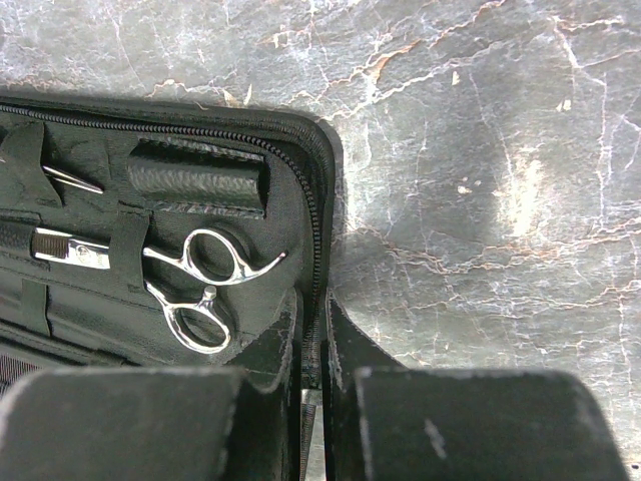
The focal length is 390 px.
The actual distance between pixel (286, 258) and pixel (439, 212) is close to 57 millimeters.
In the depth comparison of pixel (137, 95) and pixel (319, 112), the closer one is pixel (319, 112).
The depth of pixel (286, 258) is 147 millimeters.
